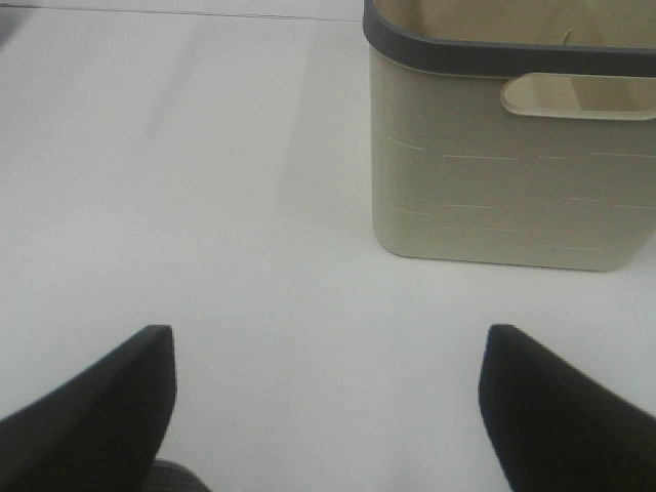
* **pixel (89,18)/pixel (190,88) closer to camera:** Pixel (190,88).
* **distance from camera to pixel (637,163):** 0.312 meters.
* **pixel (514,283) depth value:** 0.412 meters.
